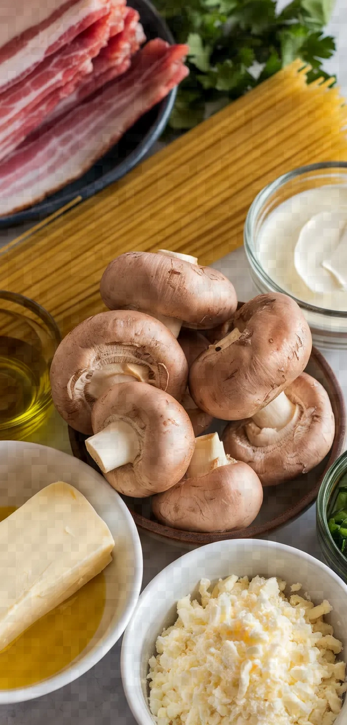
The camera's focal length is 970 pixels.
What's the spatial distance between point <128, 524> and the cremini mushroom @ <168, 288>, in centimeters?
about 9.1 centimeters

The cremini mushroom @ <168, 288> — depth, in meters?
about 0.375 meters

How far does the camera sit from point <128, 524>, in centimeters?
about 36.3 centimeters

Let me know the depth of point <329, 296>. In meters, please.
about 0.427 meters

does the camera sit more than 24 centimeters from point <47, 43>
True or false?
true

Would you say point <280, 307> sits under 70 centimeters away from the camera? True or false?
true

